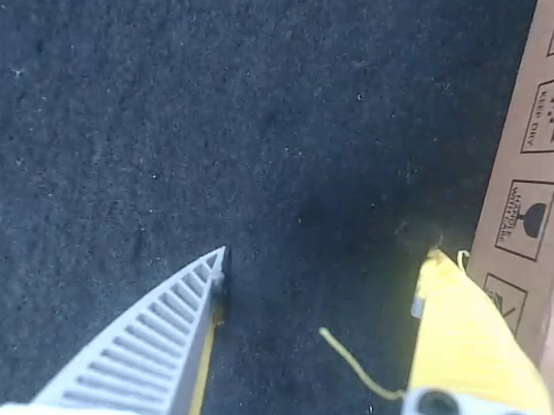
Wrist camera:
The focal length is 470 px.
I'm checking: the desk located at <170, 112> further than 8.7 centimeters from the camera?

Yes

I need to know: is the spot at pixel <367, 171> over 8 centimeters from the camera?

Yes

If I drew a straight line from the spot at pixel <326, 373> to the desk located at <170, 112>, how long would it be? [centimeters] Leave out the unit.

10.8

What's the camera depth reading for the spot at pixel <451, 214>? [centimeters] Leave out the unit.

16.7

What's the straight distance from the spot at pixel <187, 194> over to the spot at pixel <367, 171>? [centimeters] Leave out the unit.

6.3

